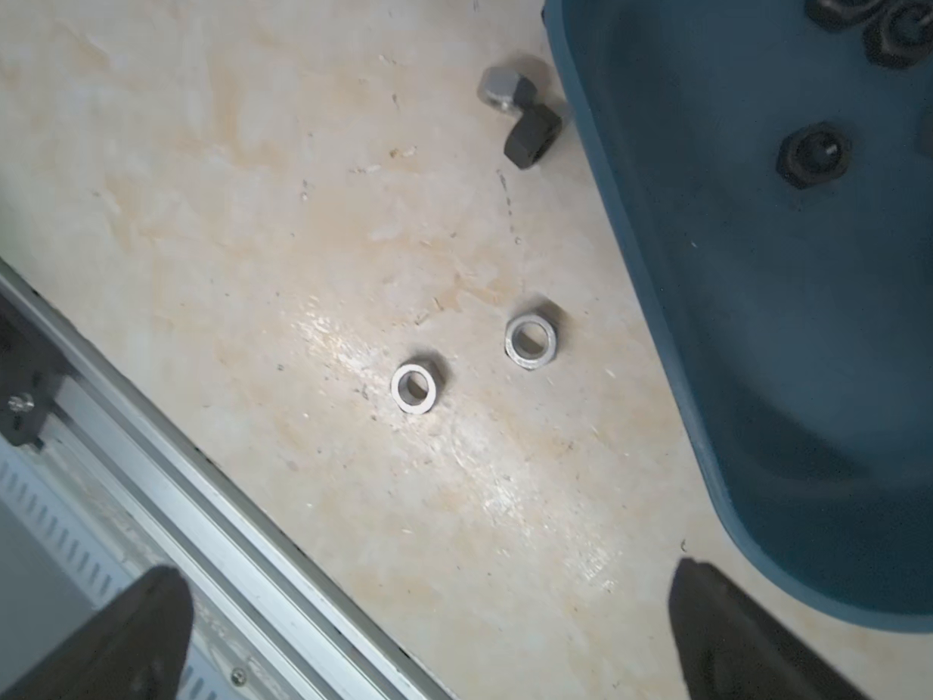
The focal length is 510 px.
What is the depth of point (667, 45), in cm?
21.8
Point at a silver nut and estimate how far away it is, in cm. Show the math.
Location: (505, 88)
Endpoints: (482, 76), (531, 103)
Apparent span = √((531 - 482)² + (103 - 76)²) = 56 px
True span ≈ 2.5 cm
Depth = focal length × true span / apparent span = 510 × 2.5 / 56 = 22.8 cm
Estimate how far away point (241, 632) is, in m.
0.308
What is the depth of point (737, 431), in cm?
21.8
